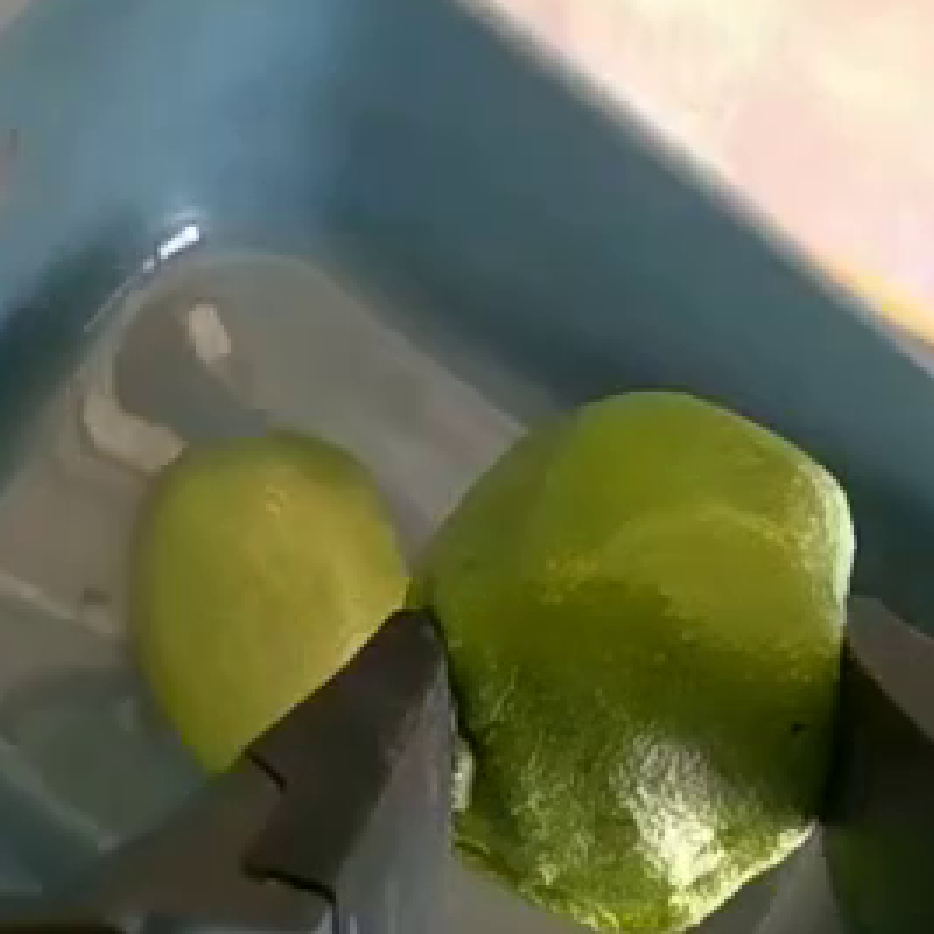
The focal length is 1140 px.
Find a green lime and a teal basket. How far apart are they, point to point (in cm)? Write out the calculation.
Green lime: at (641, 554), depth ~ 9.2 cm
Teal basket: at (246, 201), depth ~ 20.6 cm
Offset across the image ~ 8.0 cm
Depth offset = 20.6 - 9.2 = 11.4 cm
Total distance = sqrt(offset across the image**2 + depth offset**2) = sqrt(8.0**2 + 11.4**2) = 13.9 cm
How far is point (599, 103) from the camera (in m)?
0.156
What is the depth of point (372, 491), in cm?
20.2
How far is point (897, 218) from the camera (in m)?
0.265
